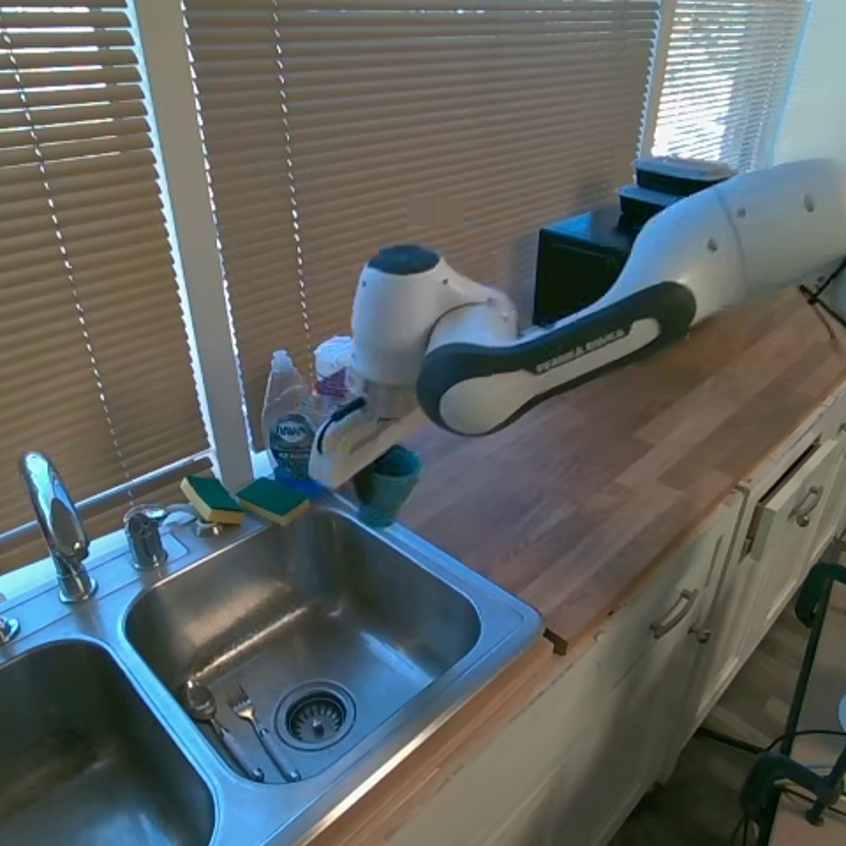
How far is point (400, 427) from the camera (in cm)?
86.2
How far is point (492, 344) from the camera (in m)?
0.66
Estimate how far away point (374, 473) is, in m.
0.89
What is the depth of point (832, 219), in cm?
59.3
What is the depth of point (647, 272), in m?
0.62
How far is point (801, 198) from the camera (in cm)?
59.6
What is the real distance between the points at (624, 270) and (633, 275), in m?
0.01
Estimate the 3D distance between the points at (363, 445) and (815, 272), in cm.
47.6
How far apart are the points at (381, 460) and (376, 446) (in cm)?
5.4
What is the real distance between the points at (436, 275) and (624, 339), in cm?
19.1
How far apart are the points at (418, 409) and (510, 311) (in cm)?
19.6
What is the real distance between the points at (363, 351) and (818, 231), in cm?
42.8
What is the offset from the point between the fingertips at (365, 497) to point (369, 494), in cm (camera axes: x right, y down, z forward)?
0.6, -0.7, -2.5
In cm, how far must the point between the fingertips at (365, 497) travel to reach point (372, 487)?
3.4
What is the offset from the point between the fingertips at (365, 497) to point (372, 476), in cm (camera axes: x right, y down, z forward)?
1.1, -3.1, -4.4
